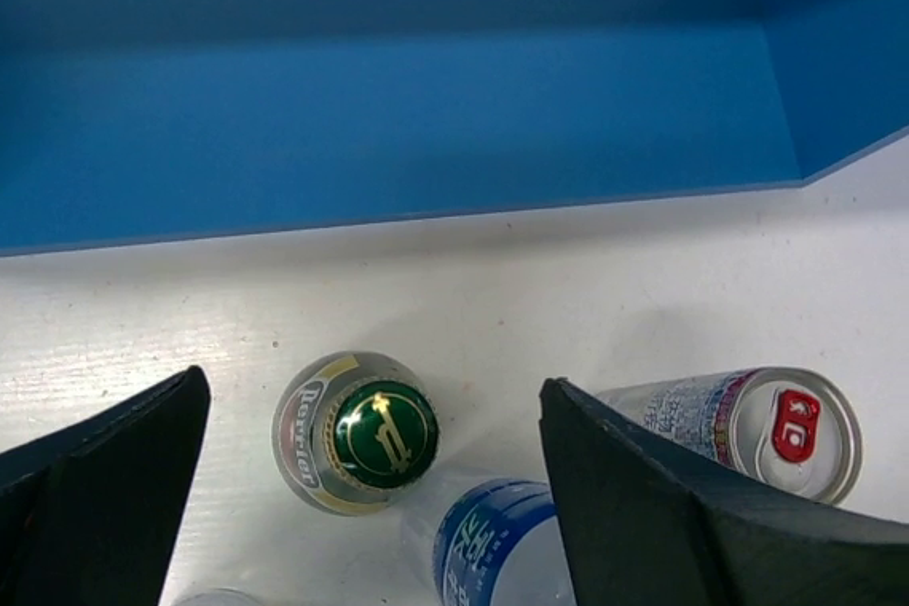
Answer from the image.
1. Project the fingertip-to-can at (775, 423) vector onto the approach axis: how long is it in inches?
1.1 in ahead.
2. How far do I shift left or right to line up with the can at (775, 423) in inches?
Looks like 5.4 in right.
